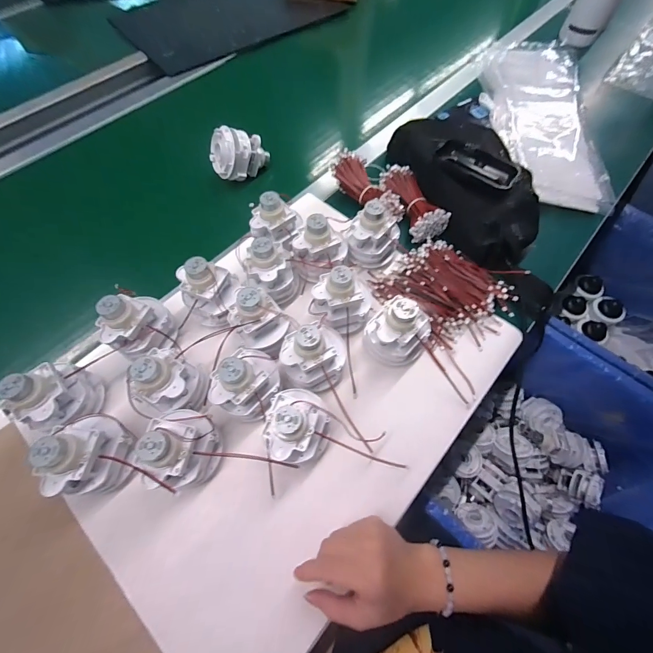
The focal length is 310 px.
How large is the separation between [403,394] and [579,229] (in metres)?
0.411

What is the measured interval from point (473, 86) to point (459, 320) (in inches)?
22.00

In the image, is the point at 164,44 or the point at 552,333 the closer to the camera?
the point at 552,333

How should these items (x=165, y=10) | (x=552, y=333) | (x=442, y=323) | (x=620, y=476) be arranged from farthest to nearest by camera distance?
(x=165, y=10) → (x=620, y=476) → (x=552, y=333) → (x=442, y=323)

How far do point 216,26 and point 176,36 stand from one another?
100mm

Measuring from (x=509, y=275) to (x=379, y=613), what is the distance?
41.1cm

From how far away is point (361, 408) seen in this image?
360mm

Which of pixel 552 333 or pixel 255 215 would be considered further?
pixel 552 333

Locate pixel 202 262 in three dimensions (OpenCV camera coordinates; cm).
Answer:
(-13.5, -7.0, 34.3)

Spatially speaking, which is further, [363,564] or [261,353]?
[261,353]

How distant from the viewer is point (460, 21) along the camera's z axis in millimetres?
1628

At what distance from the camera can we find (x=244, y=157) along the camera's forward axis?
0.482 meters

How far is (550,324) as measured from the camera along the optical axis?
60.2 cm

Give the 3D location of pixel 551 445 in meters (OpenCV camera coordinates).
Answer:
(0.470, 0.248, 0.658)

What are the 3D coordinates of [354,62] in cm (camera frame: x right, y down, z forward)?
(9.6, -91.4, 109.0)

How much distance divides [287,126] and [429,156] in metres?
0.742

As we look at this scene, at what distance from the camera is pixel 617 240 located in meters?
0.771

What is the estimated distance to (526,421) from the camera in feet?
2.335

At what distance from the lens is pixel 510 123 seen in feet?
1.794

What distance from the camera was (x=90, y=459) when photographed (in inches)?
10.95

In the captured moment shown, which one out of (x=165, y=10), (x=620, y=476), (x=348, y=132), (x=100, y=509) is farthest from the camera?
(x=348, y=132)

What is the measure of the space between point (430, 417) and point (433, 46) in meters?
2.139

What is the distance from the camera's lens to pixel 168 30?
75.3 centimetres
